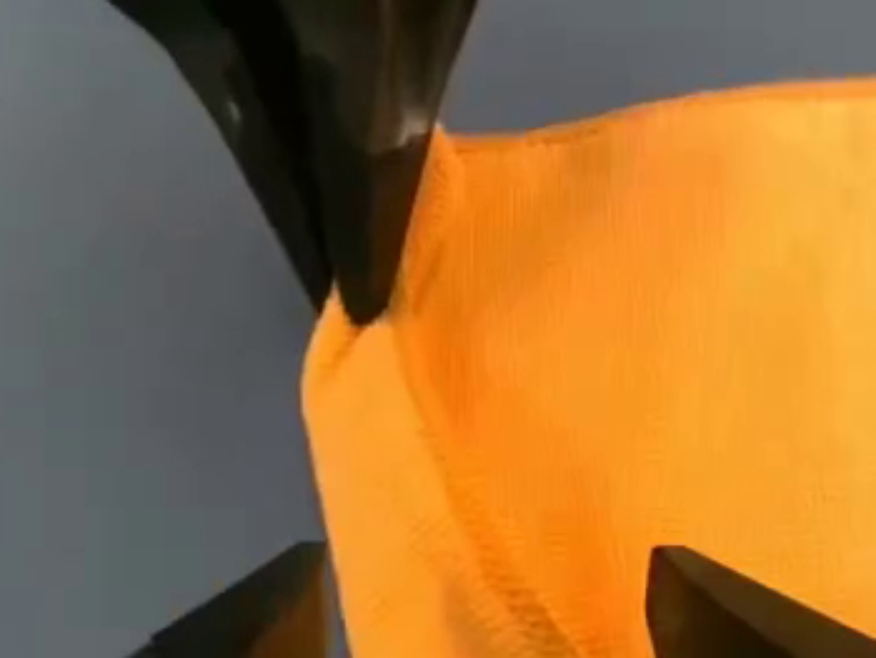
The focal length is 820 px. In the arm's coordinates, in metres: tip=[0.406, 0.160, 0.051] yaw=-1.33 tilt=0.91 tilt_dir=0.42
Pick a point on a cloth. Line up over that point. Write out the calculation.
Cloth: pixel (792, 329)
Where the gripper would land: (515, 639)
Offset right in the image: about 0.058 m
Offset up in the image: about 0.064 m
Image right, in the arm's axes = (cos(yaw), sin(yaw)) = (cos(-1.33), sin(-1.33)) = (0.238, -0.971)
Image up, in the arm's axes = (-sin(yaw), cos(yaw)) = (0.971, 0.238)
Move = offset right * image right + offset up * image up = 0.058 * (0.238, -0.971) + 0.064 * (0.971, 0.238) = (0.076, -0.041) m
New position = tip + move = (0.406, 0.160) + (0.076, -0.041) = (0.482, 0.119) m
Distance to move = sqrt(0.076^2 + (-0.041)^2) = 0.086 m
Lined up already (within 0.02 m)? 0.086 >= 0.02, so no
